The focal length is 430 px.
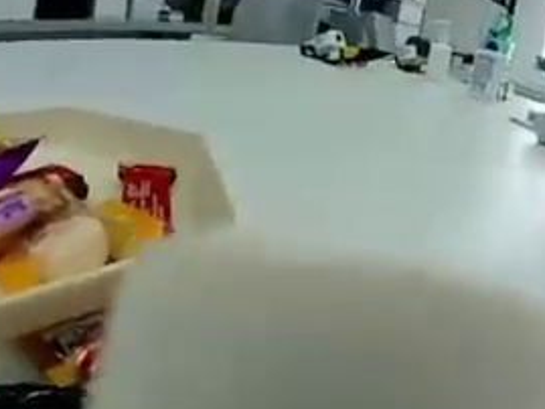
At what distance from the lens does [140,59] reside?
0.703 m

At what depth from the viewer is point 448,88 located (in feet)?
3.632

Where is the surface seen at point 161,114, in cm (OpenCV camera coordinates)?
(-11.4, -9.0, 41.9)

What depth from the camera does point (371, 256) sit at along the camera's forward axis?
0.233 metres

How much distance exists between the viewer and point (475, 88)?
1.021 metres

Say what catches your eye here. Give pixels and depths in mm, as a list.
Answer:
- tan container (67, 298): 130 mm
- red-wrapped snack (69, 339): 130 mm

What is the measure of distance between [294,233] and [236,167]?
9.9 centimetres

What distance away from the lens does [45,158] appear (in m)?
0.259

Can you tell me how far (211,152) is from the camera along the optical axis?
24.1cm

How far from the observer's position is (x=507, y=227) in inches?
11.69

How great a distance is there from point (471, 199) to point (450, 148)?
16.6 cm

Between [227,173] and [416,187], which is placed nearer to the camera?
[227,173]

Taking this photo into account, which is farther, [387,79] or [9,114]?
[387,79]

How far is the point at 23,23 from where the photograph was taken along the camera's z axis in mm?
1545

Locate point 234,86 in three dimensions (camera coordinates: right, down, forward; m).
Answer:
(-0.058, -0.172, 0.605)

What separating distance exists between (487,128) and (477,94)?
43.1 centimetres

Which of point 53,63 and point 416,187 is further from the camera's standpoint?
point 53,63

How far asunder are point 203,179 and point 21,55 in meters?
0.616
